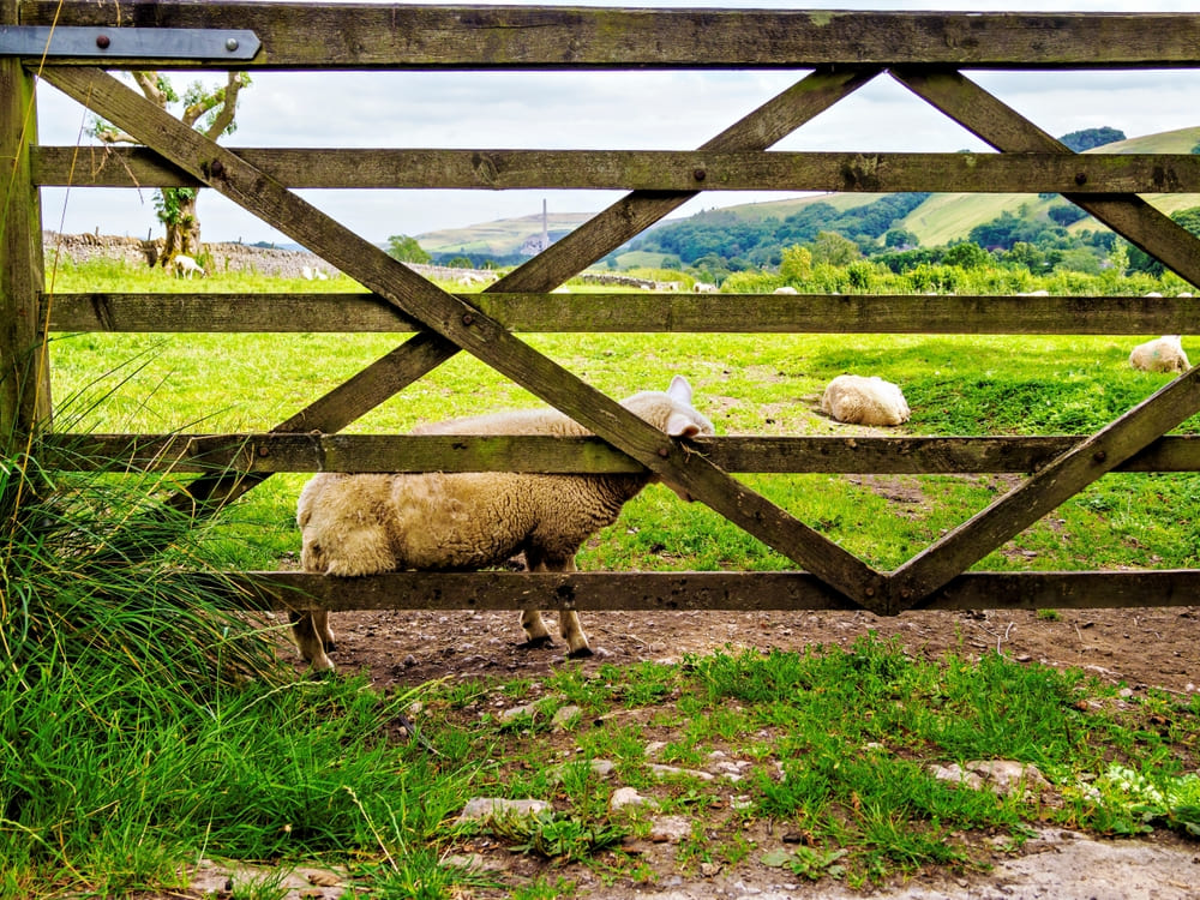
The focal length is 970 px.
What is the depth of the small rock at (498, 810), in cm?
339.8
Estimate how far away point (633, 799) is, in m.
3.502
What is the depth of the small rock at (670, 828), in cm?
331.2
